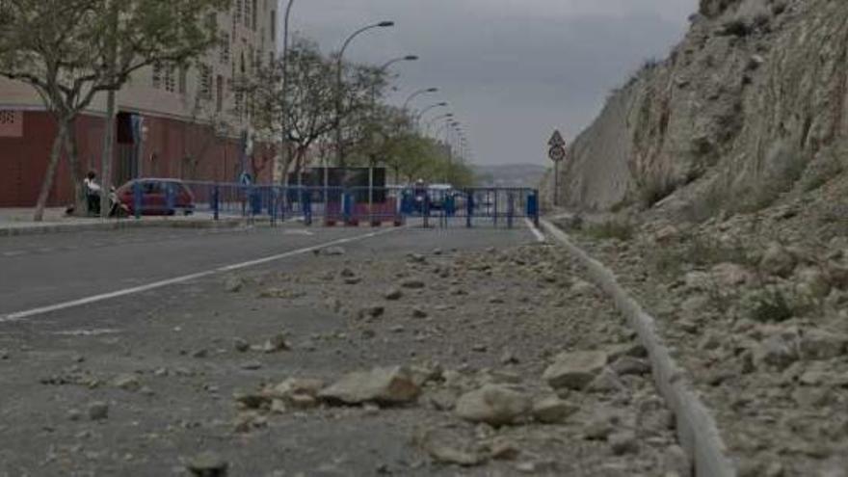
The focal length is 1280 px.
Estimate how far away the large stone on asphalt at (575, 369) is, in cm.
753.7
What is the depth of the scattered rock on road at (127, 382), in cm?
779.1
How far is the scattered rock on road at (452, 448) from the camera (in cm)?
589.8
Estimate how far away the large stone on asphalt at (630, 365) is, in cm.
783.6
